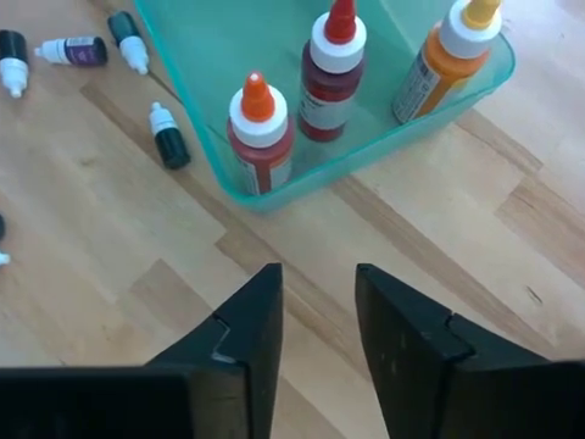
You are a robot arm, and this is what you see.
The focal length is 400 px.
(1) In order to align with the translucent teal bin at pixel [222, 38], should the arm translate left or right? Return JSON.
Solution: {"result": "left"}
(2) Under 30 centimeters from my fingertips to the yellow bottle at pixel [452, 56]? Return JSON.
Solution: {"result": true}
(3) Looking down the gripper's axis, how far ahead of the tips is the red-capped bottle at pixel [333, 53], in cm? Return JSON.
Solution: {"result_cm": 11.3}
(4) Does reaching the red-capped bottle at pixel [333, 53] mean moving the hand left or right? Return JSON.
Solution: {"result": "right"}
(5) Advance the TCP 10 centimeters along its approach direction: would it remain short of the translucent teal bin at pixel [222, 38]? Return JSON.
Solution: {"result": true}
